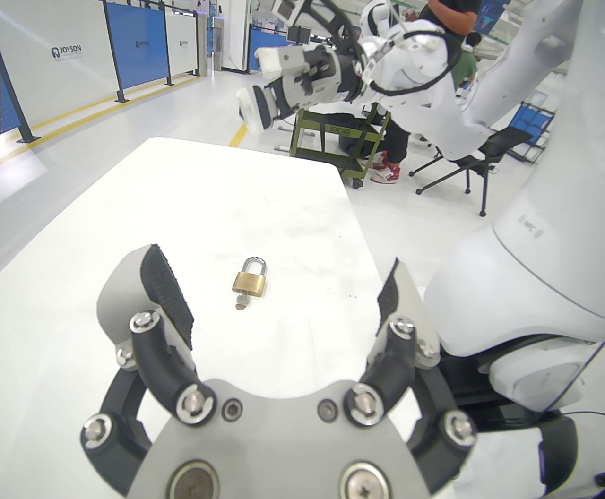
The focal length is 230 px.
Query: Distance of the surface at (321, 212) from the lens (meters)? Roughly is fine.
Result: Around 0.53 meters
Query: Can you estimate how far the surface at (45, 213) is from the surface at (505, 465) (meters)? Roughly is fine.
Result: Around 2.24 meters
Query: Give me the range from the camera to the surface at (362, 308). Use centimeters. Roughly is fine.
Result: Around 36 centimeters
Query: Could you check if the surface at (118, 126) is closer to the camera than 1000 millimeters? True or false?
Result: False
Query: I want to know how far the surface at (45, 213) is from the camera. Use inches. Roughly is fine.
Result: Around 51 inches
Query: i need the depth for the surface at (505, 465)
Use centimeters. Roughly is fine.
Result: Around 41 centimeters
